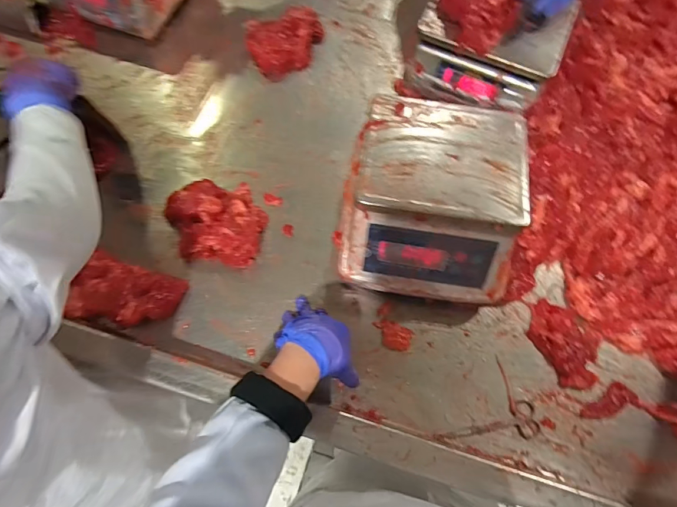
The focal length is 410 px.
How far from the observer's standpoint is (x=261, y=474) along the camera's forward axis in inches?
14.04

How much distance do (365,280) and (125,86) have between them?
0.581 meters

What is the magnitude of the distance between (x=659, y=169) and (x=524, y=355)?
355 mm

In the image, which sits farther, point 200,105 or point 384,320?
point 200,105

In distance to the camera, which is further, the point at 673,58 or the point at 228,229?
the point at 673,58

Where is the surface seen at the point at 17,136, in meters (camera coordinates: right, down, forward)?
(-0.339, -0.124, 0.442)

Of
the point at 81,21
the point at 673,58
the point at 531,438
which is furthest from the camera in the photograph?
the point at 81,21

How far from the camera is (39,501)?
429 mm

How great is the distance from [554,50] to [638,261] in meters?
0.348

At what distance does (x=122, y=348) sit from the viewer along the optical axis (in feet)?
1.697

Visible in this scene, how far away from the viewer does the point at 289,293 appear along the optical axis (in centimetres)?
59.4

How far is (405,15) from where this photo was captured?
770mm

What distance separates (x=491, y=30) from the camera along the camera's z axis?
1.983 feet

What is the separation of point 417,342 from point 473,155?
0.263 m

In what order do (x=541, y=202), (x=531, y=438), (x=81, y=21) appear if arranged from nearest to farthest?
(x=531, y=438) < (x=541, y=202) < (x=81, y=21)

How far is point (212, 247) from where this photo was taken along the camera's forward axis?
1.914 feet

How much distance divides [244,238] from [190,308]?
12.4 cm

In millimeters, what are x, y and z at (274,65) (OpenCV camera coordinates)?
(-112, -335, 724)

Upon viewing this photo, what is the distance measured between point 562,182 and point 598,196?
0.180 ft

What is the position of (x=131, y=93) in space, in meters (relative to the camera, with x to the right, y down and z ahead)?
(-0.373, -0.289, 0.746)

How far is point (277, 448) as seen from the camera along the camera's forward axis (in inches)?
14.59

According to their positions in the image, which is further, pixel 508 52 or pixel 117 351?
pixel 508 52

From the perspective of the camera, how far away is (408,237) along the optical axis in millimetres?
508
